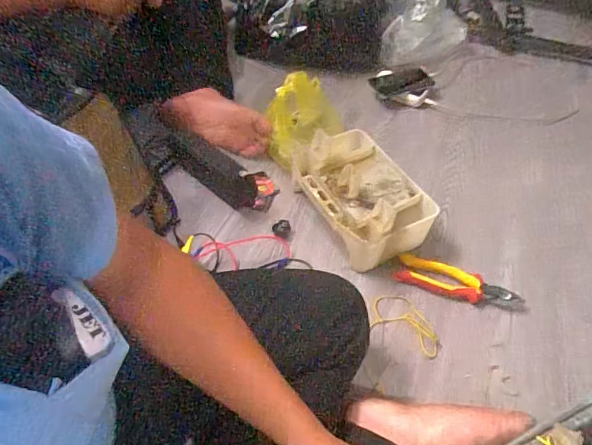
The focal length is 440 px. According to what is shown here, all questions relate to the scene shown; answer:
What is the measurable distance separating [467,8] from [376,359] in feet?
4.057

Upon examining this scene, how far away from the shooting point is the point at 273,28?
1.127 m

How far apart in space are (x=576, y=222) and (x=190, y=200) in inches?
32.15

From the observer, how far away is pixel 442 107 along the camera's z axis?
1043mm

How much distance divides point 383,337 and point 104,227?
1.487 feet

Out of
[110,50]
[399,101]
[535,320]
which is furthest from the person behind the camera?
[399,101]

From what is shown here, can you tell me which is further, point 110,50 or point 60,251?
point 110,50

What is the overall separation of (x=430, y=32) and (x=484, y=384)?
0.892 m

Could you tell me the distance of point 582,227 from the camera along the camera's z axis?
95.3cm

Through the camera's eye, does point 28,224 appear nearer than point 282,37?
Yes

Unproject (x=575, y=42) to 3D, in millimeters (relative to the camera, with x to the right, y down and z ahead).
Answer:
(756, -488, 1205)

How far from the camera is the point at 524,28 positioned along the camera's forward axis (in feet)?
4.109

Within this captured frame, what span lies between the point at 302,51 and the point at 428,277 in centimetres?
73.2

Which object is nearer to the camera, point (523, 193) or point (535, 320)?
point (535, 320)

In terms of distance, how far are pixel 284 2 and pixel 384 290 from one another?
2.505 feet

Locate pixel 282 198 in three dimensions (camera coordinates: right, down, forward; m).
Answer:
(-0.027, -0.048, 0.879)

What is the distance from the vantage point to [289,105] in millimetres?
855

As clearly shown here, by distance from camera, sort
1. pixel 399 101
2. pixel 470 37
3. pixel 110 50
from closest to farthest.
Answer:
pixel 110 50
pixel 399 101
pixel 470 37

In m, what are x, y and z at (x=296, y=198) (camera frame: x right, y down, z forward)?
(0.001, -0.047, 0.856)

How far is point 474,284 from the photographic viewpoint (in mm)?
721

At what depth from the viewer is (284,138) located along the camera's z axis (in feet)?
2.914

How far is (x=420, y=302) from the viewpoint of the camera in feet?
2.343

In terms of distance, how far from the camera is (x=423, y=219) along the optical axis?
2.349 feet
